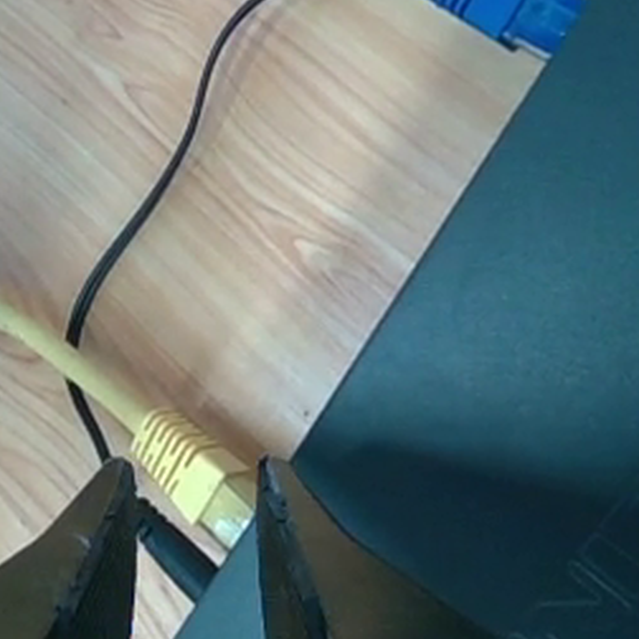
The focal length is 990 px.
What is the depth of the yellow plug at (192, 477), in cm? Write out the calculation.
True span ≈ 1.4 cm
Opposite edges: (173, 502), (218, 444)
Span in the image = √((218 - 173)² + (502 - 444)²) = 73 px
Distance from the camera = focal length · true span / span in the image = 990 · 1.4 / 73 = 19.0 cm
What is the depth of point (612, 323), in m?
0.136
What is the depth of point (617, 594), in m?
0.136
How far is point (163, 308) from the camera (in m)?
0.210
